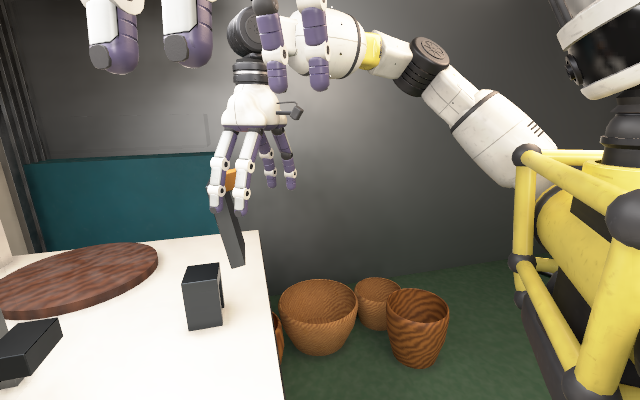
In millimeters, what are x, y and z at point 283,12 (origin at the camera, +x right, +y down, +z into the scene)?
(-240, -1231, 2000)

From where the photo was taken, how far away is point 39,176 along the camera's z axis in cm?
170.9

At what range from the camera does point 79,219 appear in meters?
1.813

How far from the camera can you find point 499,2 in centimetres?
234.2

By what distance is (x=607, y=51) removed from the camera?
0.369m

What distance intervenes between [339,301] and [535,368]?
120.3 cm

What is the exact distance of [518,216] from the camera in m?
0.653

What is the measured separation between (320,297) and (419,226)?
1.098 metres

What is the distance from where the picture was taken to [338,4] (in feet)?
6.787

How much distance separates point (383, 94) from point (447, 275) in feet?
5.556

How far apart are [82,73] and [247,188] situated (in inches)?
75.41

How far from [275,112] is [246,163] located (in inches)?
5.43

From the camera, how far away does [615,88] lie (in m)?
0.379

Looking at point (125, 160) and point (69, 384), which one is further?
point (125, 160)

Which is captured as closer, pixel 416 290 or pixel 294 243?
pixel 416 290

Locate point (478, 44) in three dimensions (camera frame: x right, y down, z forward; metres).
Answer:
(1.242, -1.218, 2.388)

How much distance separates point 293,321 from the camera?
1.773m

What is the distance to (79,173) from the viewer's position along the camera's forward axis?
1.752 m

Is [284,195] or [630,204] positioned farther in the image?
[284,195]

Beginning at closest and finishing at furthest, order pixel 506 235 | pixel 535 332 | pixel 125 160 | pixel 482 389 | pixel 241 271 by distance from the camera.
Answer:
pixel 535 332
pixel 241 271
pixel 482 389
pixel 125 160
pixel 506 235

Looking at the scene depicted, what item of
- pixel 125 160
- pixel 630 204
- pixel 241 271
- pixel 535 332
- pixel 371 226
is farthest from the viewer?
pixel 371 226

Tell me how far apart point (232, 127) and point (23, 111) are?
183.7 centimetres

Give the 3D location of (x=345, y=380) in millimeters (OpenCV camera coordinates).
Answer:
(142, 1006, 1698)
